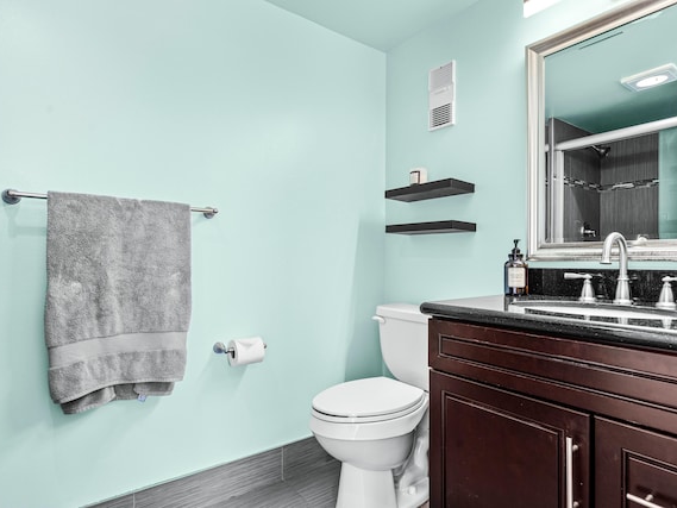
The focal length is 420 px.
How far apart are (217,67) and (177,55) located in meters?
0.16

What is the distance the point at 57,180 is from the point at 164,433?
1018mm

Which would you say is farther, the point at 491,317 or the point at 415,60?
the point at 415,60

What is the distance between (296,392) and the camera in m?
2.01

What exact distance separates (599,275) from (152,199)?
5.50 ft

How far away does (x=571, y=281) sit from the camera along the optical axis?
1.52 m

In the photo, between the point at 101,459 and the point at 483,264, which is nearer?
the point at 101,459

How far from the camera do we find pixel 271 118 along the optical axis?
1.94 meters

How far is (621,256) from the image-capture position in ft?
4.31

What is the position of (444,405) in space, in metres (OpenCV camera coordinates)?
(0.32, 0.46, 1.26)

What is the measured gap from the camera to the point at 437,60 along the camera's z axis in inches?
81.5

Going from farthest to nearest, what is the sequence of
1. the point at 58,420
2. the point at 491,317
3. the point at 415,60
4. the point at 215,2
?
the point at 415,60 → the point at 215,2 → the point at 58,420 → the point at 491,317

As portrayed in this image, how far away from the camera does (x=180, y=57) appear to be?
1693 millimetres

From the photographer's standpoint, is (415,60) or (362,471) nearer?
(362,471)

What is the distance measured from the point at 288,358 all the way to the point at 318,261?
50cm

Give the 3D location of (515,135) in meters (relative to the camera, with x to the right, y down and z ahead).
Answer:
(0.74, -0.50, 1.73)

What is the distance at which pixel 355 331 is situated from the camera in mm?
2245

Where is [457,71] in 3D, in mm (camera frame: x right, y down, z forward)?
(567, -866, 1970)

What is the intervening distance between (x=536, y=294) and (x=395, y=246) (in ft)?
2.77

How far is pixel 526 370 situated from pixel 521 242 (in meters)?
0.79

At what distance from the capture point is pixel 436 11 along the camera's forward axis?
6.48 feet

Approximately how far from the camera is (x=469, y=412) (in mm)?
1181

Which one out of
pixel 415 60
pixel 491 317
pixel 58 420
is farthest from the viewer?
pixel 415 60
